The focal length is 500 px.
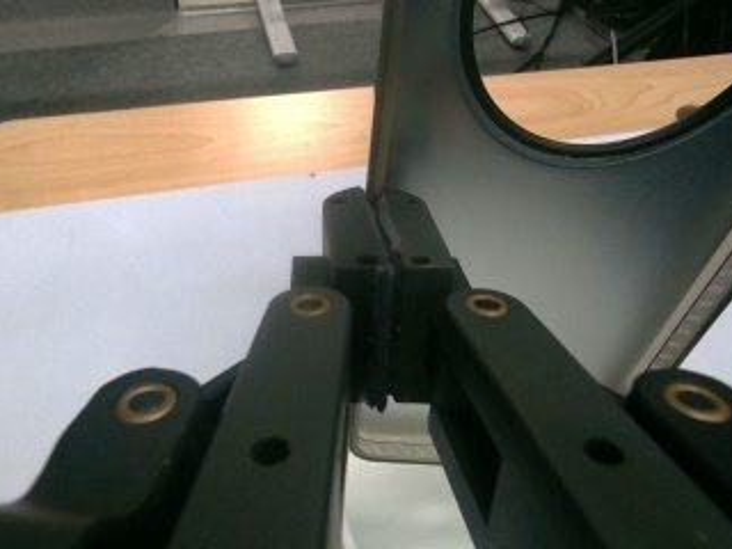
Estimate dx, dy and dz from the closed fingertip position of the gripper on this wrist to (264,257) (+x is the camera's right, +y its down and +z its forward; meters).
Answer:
(-0.053, -0.005, 0.156)

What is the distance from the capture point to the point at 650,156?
0.12 metres

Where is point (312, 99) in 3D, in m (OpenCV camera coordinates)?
(-0.041, -0.132, 0.371)

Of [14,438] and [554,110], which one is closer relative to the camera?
[14,438]

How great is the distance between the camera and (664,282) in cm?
15.1

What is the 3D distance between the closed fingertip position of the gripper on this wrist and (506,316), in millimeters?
40

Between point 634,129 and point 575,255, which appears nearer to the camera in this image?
point 575,255

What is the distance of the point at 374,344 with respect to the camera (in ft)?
0.29

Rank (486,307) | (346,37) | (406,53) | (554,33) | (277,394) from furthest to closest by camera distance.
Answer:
(554,33) > (346,37) > (406,53) > (486,307) > (277,394)

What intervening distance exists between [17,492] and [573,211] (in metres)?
0.22

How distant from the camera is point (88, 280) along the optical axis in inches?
9.37

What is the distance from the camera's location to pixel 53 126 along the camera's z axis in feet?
1.04

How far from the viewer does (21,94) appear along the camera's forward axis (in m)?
1.17

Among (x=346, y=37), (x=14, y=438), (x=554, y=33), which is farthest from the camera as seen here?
(x=554, y=33)

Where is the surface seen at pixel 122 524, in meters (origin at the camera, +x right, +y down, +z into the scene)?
(-0.023, 0.024, 0.046)

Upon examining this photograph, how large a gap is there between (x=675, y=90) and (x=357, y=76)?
43.08 inches

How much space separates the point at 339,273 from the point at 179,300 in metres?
0.18

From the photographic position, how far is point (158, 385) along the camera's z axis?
0.06 metres

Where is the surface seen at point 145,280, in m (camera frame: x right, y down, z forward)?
(-0.111, 0.003, 0.243)

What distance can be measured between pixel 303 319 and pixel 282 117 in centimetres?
30.9

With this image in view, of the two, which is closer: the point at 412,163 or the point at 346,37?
the point at 412,163

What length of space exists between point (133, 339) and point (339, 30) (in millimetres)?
1526

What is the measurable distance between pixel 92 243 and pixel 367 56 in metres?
1.40

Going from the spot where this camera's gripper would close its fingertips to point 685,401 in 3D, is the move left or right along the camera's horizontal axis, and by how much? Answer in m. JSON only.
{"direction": "right", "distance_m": 0.043}

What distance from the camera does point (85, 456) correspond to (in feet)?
0.17

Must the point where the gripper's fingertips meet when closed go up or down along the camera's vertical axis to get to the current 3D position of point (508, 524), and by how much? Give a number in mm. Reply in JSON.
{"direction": "down", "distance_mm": 36}

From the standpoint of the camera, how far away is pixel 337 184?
30.1cm
